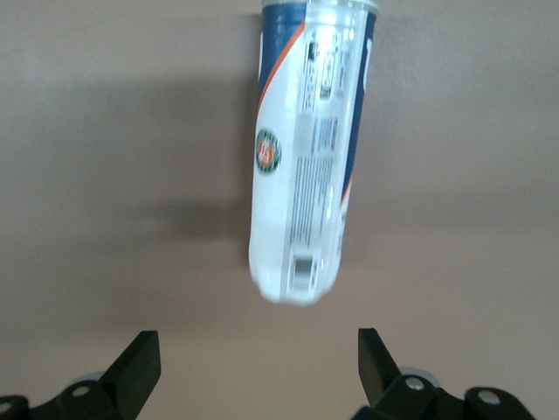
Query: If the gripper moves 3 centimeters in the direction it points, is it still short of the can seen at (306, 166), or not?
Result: yes
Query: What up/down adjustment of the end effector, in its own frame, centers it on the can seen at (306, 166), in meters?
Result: 0.082 meters up
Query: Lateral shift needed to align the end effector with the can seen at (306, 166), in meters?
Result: 0.027 meters to the right
